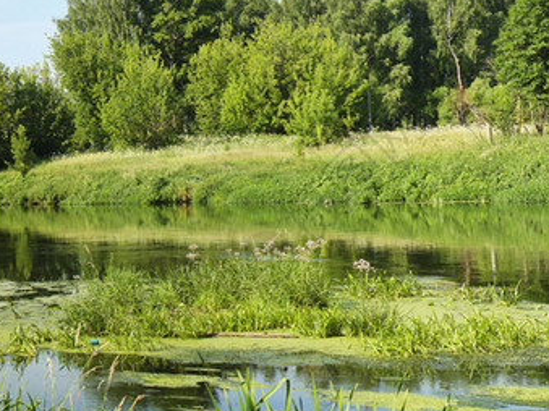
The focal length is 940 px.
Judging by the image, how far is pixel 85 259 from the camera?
18980 millimetres

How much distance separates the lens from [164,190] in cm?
4603

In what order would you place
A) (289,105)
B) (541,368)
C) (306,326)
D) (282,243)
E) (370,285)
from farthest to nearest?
(289,105), (282,243), (370,285), (306,326), (541,368)

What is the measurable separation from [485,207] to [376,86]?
3740 cm

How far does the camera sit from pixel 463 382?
23.4ft

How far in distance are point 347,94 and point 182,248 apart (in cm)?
3563

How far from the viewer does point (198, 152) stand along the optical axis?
5263 centimetres

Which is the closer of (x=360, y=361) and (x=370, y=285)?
(x=360, y=361)

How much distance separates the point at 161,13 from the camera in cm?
7079

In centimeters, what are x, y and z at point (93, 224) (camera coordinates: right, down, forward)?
(-605, 62, 3192)

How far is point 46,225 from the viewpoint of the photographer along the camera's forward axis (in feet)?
105

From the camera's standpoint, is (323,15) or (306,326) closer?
(306,326)

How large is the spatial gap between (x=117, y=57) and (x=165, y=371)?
58.8 metres

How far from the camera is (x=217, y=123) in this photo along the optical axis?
59.2 metres

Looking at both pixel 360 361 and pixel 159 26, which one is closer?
pixel 360 361

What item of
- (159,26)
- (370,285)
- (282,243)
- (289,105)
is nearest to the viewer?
(370,285)

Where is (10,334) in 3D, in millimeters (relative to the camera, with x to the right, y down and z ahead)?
(-2753, 1346, 10047)

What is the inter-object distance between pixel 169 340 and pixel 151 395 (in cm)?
232

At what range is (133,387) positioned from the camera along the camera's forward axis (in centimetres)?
754

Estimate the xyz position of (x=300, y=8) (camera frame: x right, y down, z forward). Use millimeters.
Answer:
(2103, -15727, 74951)

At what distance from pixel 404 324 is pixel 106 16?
2578 inches

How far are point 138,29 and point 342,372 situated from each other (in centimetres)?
6628

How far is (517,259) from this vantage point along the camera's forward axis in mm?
16099
